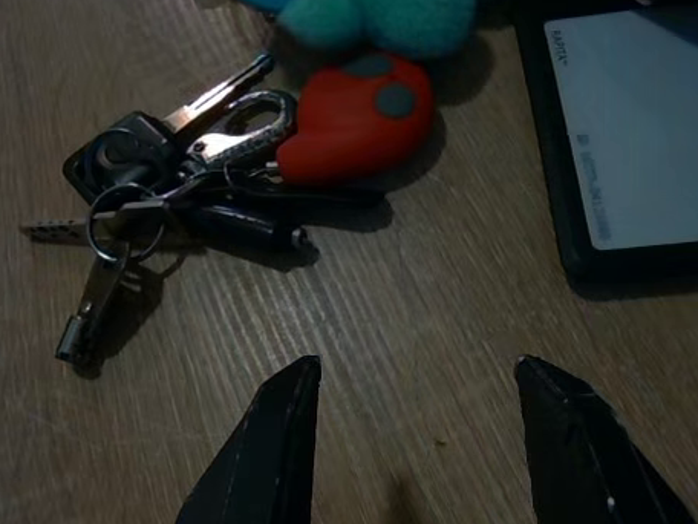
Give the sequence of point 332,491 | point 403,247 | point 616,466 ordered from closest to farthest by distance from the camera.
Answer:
point 616,466, point 332,491, point 403,247

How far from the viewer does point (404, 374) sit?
16.2cm

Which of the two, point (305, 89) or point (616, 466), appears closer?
point (616, 466)

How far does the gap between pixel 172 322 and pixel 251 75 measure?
8.8 centimetres

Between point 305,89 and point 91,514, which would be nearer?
point 91,514

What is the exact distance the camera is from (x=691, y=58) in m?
0.182

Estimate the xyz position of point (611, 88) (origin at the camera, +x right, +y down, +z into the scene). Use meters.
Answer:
(0.077, -0.051, 0.182)

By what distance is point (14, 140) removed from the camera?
0.744 ft

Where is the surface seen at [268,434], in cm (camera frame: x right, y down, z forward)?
(-1.1, 2.4, 8.6)

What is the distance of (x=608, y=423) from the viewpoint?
84 millimetres

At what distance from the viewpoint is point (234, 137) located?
0.646 feet

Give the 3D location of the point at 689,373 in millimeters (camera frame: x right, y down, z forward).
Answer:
(85, 28, 148)

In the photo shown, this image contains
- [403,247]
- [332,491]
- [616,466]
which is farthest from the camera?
[403,247]

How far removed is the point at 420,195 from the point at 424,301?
0.110ft

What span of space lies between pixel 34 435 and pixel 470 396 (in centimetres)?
12.4

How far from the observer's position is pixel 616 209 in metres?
0.165

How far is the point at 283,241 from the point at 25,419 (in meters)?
0.091

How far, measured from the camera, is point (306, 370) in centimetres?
10.7

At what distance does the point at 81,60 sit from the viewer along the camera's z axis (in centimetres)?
23.7

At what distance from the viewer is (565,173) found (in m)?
0.172

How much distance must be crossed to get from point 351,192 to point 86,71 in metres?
0.120

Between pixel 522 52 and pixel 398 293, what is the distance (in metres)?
0.086

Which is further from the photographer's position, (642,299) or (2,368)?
(2,368)
